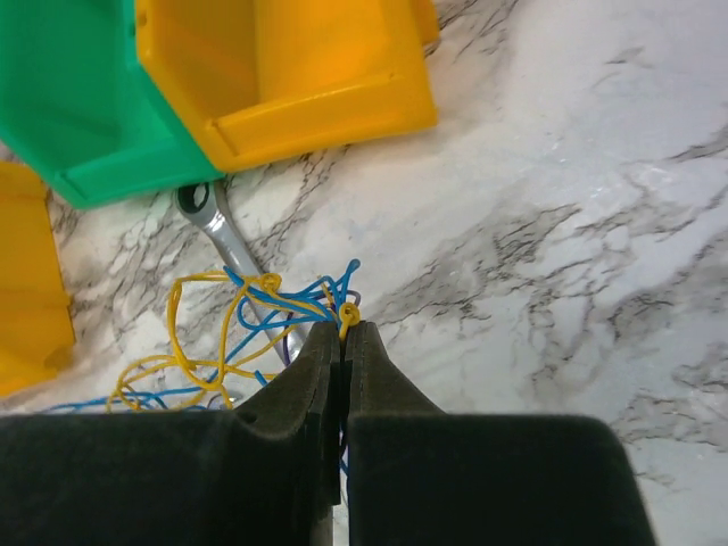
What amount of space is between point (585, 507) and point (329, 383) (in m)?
0.07

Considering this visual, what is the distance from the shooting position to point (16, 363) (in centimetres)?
28.4

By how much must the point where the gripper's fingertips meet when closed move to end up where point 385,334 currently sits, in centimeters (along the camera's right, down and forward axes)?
(1.5, 1.1, 8.2)

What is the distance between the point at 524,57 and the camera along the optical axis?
20.8cm

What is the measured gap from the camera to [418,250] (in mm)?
226

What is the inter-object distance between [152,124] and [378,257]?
0.620 feet

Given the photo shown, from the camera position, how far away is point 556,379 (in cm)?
19.8

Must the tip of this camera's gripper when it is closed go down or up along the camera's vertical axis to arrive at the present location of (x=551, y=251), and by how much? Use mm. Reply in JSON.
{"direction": "up", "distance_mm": 30}

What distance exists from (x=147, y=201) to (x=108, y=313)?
0.09 meters

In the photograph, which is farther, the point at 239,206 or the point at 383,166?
the point at 239,206

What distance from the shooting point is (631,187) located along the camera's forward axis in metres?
0.19

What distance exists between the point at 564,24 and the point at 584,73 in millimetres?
25

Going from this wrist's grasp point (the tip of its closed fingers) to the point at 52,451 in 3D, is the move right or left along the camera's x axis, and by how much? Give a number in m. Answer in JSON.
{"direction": "left", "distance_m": 0.017}

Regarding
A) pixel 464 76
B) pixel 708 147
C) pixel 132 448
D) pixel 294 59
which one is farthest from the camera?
pixel 294 59

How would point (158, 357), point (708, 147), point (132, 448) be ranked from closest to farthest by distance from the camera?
1. point (132, 448)
2. point (708, 147)
3. point (158, 357)

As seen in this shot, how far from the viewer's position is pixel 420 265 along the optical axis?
0.23 m

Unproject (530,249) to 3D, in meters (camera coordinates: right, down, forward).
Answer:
(0.075, -0.012, 0.204)

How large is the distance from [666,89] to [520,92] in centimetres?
5.9

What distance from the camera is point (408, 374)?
8.89 inches

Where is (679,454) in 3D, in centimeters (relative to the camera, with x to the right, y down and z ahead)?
(12.7, 7.2, 17.9)

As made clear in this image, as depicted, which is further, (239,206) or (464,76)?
(239,206)

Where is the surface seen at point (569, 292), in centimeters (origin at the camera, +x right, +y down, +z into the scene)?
(9.0, 0.8, 19.7)

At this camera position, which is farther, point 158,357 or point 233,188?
point 158,357

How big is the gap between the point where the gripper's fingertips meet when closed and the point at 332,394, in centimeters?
6.0

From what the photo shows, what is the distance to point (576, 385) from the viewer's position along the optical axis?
0.639ft

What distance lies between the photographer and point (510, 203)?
0.21 metres

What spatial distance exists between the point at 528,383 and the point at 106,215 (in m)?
0.30
